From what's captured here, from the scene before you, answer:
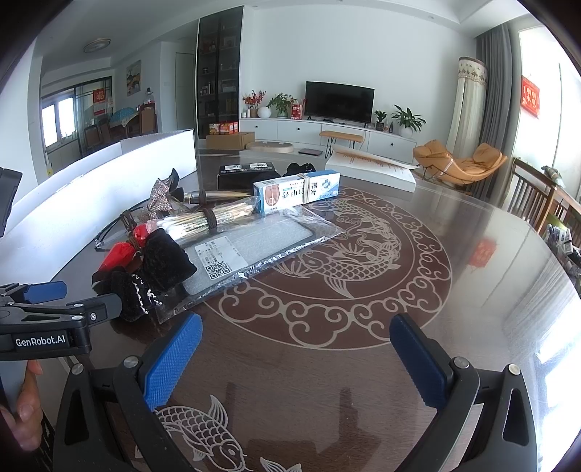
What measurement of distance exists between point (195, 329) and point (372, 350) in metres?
0.130

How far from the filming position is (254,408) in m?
0.118

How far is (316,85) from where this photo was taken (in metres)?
2.354

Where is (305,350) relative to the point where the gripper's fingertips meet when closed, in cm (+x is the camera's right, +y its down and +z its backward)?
(0.7, 4.0, -2.7)

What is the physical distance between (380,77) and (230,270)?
3097 millimetres

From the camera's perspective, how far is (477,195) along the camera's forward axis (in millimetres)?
1851

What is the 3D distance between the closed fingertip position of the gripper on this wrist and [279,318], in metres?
0.056

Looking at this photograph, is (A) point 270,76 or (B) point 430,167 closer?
(B) point 430,167

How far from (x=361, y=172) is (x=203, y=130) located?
3.552 m

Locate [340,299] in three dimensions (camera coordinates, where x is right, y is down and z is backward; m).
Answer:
(0.042, 0.045, -0.198)

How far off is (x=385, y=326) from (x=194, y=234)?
0.222m

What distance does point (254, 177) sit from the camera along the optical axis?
1.197ft

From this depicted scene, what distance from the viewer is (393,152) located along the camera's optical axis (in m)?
2.416

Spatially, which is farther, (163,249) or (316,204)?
(316,204)

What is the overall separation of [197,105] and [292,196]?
3.732 metres

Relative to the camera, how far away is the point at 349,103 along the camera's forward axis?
93.27 inches

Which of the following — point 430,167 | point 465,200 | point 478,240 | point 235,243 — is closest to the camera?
point 235,243

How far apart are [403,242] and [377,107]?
2.862 meters

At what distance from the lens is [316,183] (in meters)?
0.333

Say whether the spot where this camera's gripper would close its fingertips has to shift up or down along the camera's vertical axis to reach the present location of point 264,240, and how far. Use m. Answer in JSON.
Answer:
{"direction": "up", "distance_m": 0.046}

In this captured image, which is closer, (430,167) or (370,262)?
(370,262)

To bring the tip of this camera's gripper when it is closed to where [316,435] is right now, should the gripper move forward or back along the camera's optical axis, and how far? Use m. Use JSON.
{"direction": "back", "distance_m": 0.025}

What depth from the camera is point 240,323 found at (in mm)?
172

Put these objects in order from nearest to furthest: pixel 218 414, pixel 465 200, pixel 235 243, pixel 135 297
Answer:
pixel 218 414 < pixel 135 297 < pixel 235 243 < pixel 465 200

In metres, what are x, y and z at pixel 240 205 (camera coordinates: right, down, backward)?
(-0.068, -0.056, -0.274)

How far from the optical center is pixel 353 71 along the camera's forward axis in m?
2.119

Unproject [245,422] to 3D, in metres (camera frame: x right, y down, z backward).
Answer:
(-0.031, 0.111, -0.109)
